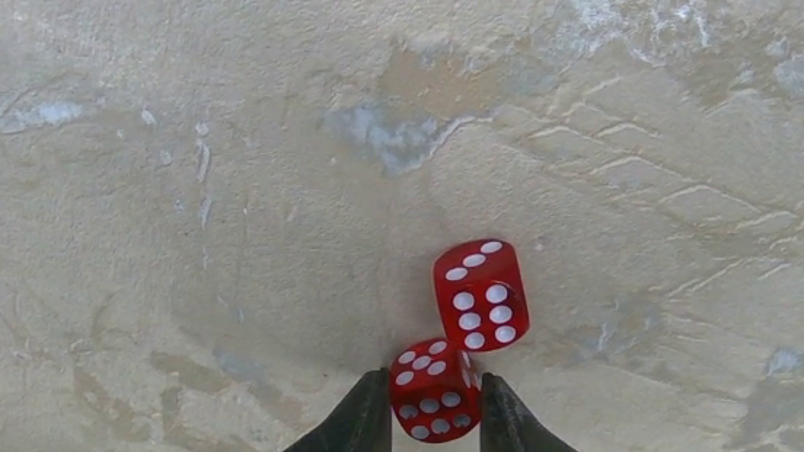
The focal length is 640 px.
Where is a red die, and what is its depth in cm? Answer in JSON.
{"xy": [479, 292], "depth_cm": 12.3}
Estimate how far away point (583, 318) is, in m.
0.148
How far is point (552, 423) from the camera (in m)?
0.166
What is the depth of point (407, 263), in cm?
13.9
